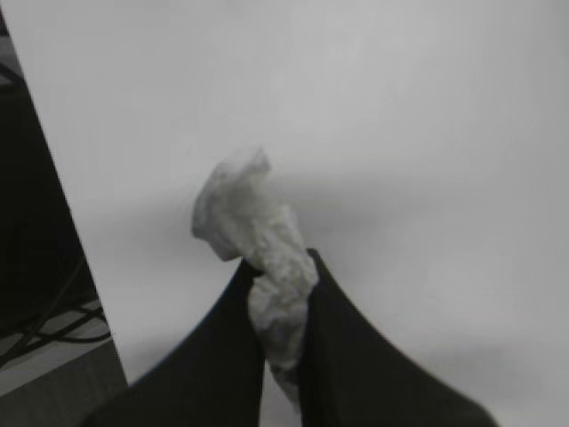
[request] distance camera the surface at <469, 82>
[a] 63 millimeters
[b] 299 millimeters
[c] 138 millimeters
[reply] c
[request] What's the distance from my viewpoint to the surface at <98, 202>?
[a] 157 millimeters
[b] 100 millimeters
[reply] a
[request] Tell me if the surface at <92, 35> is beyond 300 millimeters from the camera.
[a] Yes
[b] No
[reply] b
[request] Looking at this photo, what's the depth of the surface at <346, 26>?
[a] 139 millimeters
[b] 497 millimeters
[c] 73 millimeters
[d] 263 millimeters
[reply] a
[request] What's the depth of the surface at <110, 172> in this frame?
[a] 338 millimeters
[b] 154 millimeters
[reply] b
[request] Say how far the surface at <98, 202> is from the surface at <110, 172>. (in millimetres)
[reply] 12 millimeters
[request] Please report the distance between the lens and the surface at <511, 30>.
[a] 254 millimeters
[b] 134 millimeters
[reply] b
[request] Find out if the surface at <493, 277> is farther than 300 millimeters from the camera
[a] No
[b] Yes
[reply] a
